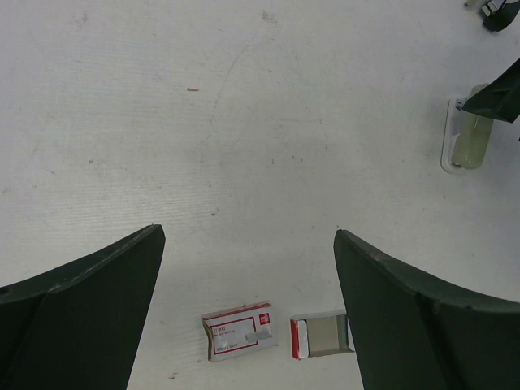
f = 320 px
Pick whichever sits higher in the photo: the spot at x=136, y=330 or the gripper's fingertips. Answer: the gripper's fingertips
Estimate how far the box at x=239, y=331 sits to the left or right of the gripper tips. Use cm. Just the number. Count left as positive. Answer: 1.3
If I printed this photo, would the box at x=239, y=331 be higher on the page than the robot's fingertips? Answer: no
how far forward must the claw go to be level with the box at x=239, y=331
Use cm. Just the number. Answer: 1.2
